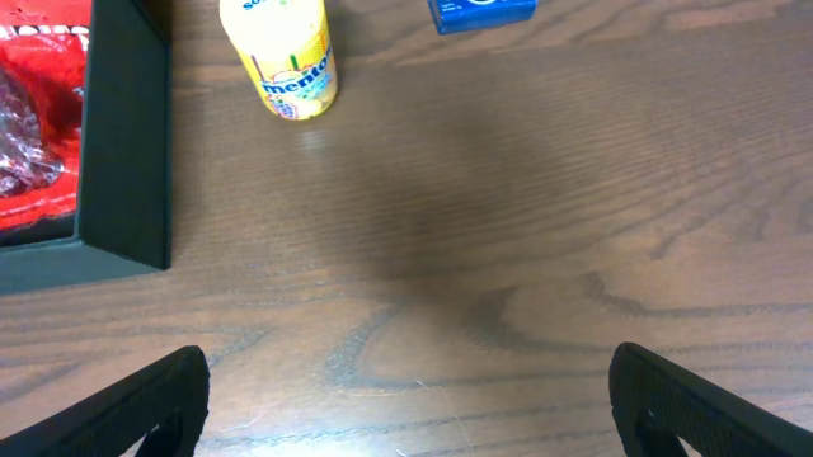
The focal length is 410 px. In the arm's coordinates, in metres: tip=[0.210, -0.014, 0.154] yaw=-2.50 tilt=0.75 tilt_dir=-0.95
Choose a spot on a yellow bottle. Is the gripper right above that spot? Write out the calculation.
Yellow bottle: at (277, 33)
Spot straight below the gripper: (397, 369)
Offset right in the picture ≈ -0.066 m
Offset up in the picture ≈ 0.169 m
Picture right, in the arm's axes = (cos(yaw), sin(yaw)) = (cos(-2.50), sin(-2.50)) = (-0.801, -0.598)
Picture up, in the arm's axes = (-sin(yaw), cos(yaw)) = (0.598, -0.801)
Move = offset right × picture right + offset up × picture up = -0.066 × (-0.801, -0.598) + 0.169 × (0.598, -0.801) = (0.154, -0.096) m
New position = tip + move = (0.210, -0.014) + (0.154, -0.096) = (0.364, -0.110) m
Distance to move = √(0.154² + (-0.096)²) = 0.181 m
Lined up (within 0.02 m)? 0.181 ≥ 0.02, so no
